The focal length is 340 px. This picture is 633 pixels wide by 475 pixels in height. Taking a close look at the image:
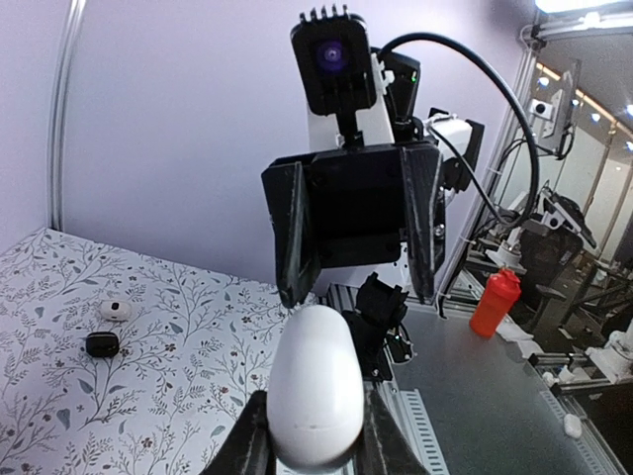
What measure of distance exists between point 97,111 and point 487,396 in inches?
39.97

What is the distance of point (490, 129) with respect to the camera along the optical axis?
68.2 cm

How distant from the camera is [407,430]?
1.447 ft

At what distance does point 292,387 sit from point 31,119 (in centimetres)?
79.7

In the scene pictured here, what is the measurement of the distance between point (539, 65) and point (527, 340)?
2.347ft

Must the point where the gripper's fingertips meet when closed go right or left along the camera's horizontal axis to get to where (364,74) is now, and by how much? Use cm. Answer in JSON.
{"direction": "right", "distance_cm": 2.4}

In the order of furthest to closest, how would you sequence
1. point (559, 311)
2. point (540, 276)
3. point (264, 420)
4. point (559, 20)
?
point (559, 311) → point (540, 276) → point (559, 20) → point (264, 420)

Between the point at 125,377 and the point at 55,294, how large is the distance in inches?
9.38

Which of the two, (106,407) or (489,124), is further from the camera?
(489,124)

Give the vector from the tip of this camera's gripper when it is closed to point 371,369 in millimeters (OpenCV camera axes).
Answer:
(101, 187, 459)

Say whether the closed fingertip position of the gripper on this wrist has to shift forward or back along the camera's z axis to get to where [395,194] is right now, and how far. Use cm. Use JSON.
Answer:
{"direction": "forward", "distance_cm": 8.2}

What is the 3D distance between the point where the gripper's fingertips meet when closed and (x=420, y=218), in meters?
0.08

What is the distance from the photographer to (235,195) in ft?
2.33

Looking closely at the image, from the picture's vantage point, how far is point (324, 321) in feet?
0.32

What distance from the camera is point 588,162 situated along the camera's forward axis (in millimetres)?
3425

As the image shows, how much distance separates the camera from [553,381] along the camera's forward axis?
593mm

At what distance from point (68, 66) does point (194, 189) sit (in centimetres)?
43.2

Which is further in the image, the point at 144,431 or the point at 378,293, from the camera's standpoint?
the point at 378,293

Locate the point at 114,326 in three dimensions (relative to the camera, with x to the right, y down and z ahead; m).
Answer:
(-0.330, 0.154, 0.478)

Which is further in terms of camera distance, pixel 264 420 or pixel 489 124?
pixel 489 124

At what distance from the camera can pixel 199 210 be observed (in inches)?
28.29

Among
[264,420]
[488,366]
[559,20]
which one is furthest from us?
[488,366]

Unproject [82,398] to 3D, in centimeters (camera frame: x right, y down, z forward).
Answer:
(-30.4, 21.8, 33.6)

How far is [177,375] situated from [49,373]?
0.19 metres

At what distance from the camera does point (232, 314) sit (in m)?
0.61

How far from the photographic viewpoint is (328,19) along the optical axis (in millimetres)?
128

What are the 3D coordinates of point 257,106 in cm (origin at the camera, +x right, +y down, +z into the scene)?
(-11.3, -25.6, 64.3)
